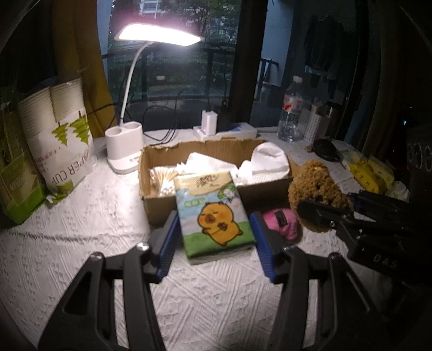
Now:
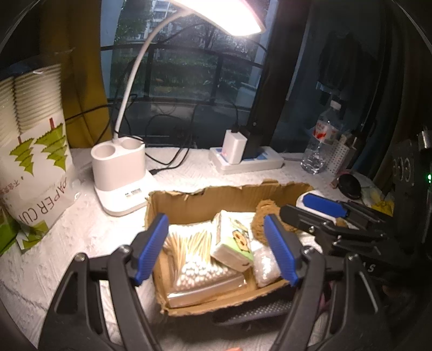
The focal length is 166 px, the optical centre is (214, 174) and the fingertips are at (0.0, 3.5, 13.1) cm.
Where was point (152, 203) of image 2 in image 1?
[145, 154]
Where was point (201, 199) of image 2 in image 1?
[177, 151]
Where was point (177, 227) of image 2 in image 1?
[161, 168]
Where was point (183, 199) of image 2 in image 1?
[165, 151]
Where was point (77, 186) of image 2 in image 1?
[95, 160]
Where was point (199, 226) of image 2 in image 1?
[176, 167]
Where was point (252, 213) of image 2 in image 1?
[215, 159]
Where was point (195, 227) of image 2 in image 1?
[173, 167]
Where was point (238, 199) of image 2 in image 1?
[204, 150]
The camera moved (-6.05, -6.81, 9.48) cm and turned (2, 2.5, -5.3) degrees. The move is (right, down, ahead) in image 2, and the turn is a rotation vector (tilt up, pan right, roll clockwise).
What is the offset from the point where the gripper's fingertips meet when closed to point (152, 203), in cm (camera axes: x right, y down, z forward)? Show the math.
Match in image 1: (145, 154)
Lens distortion: too large to triangulate
Depth by eye ≈ 16.7 cm
Right of the camera ≈ -6.7 cm
Down from the camera ≈ 3.2 cm
Offset = (right, down, depth) − fingertips = (-6.7, 3.2, 16.7) − (0.0, 3.5, 13.1) = (-6.7, -0.3, 3.6) cm
If I closed now, would that point be between the fingertips? no
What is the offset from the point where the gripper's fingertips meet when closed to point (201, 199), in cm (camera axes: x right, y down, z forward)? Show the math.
Match in image 1: (177, 151)
Lens distortion: small
Corrected for the turn = (177, 151) rotated by (-2, -2.5, 5.3) degrees = (172, 153)
Disparity in y = 153 − 199 = -46 px
Pixels from centre = 153 − 174 = -21 px
Depth = (focal length × move down − pixels from centre × move ahead) / disparity = (166 × (-6.81) − (-21) × 9.48) / (-46) = (-1130.46 − (-199.08)) / (-46) = -931.38 / (-46) = 20.2 cm
Right of the camera = (x − centre x) × depth / focal length = (201 − 214) × 20.2 / 166 = -1.6 cm
Down from the camera = (y − centre y) × depth / focal length = (199 − 174) × 20.2 / 166 = 3.0 cm
Offset = (right, down, depth) − fingertips = (-1.6, 3.0, 20.2) − (0.0, 3.5, 13.1) = (-1.6, -0.5, 7.1) cm
If I closed now, would that point be between the fingertips? no
